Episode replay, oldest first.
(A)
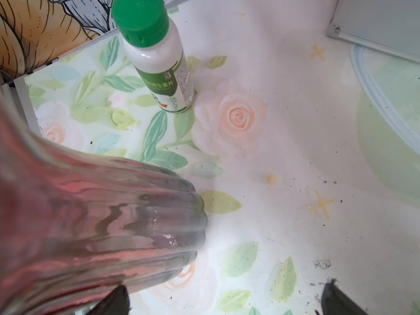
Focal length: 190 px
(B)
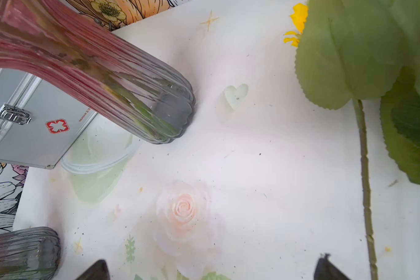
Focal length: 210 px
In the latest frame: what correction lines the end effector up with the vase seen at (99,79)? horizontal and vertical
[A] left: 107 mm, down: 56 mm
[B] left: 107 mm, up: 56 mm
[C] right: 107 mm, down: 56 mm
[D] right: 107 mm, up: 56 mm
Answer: B
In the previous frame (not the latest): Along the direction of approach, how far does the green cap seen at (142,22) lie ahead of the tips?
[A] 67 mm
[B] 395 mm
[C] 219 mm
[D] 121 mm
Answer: D
